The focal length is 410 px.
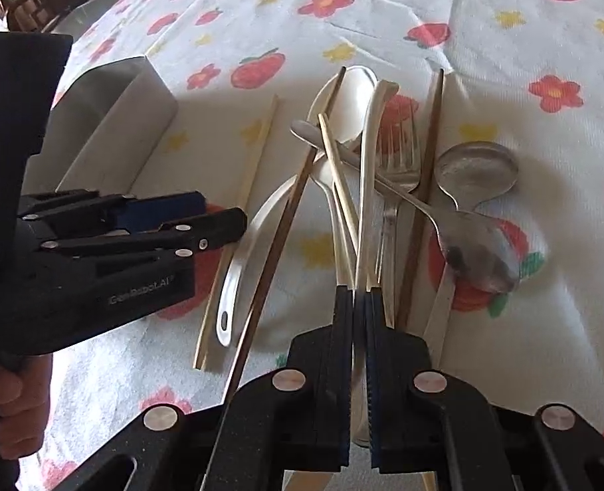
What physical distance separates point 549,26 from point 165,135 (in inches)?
12.41

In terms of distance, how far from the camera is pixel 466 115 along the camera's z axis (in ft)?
0.711

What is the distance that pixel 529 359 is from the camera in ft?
0.474

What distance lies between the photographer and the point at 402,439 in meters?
0.071

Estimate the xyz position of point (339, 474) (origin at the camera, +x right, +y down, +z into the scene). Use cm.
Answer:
(1.3, 9.6, 15.1)

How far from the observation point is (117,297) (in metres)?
0.130

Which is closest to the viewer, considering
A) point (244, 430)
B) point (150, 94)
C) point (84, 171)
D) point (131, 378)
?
point (244, 430)

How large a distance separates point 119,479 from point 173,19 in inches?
21.52

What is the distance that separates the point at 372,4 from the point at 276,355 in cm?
30.1

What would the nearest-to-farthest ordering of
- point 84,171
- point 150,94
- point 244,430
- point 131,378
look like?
1. point 244,430
2. point 131,378
3. point 84,171
4. point 150,94

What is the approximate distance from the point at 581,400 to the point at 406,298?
9.0cm

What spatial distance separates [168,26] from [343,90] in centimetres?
37.5

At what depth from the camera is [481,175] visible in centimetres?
19.0

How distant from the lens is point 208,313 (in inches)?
8.36

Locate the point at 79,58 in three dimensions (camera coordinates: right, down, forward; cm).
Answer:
(-38.4, -29.4, 55.9)

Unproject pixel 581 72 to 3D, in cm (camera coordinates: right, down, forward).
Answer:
(17.7, -10.8, 19.9)

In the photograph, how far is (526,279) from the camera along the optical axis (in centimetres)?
16.0

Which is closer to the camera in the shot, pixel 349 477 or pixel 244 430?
pixel 244 430

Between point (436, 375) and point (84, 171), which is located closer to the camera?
point (436, 375)

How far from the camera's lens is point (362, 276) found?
0.423ft

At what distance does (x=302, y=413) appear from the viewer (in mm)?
80

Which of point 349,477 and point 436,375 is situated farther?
point 349,477

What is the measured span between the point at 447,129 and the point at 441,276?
9.1 cm
